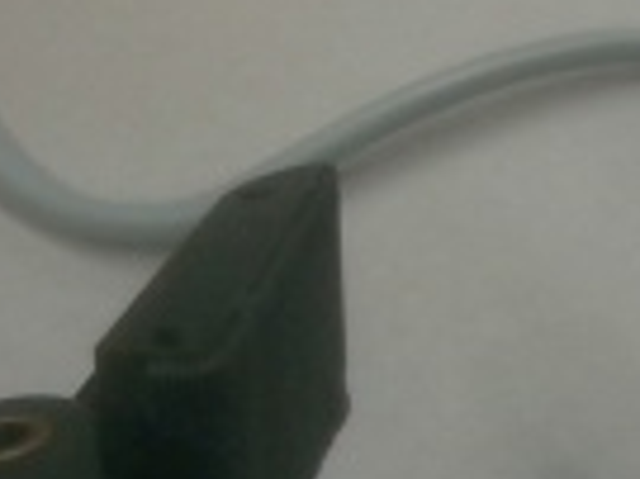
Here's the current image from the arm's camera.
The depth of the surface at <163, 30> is 22.9cm.
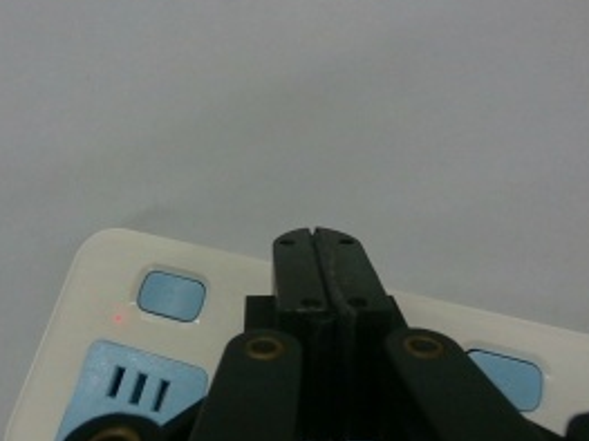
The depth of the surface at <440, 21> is 19.0cm.
